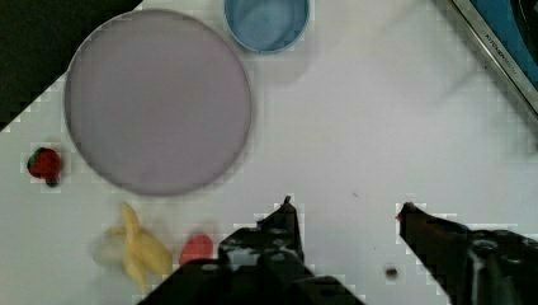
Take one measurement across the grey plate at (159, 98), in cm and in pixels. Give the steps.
Physical size ≈ 23.8 cm
Opposite edges: (64, 102), (251, 102)
Apparent size = 251 - 64 = 187 px
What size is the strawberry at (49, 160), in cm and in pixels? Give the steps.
Physical size ≈ 4.3 cm
Opposite edges: (39, 178), (55, 150)
Apparent size = sqrt((55 - 39)^2 + (178 - 150)^2) = 32 px
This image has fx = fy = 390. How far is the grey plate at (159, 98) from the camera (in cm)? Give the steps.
Distance = focal length * physical size / apparent size = 390 * 23.8 / 187 = 49.6 cm
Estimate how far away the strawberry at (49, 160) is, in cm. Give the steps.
Distance = focal length * physical size / apparent size = 390 * 4.3 / 32 = 52.4 cm
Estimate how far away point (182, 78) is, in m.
0.53
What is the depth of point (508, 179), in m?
0.53
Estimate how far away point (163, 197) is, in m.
0.54
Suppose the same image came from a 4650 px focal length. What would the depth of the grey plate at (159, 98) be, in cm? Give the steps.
Distance = focal length * physical size / apparent size = 4650 * 23.8 / 187 = 591.8 cm
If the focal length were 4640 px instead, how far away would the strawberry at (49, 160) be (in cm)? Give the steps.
Distance = focal length * physical size / apparent size = 4640 * 4.3 / 32 = 623.5 cm
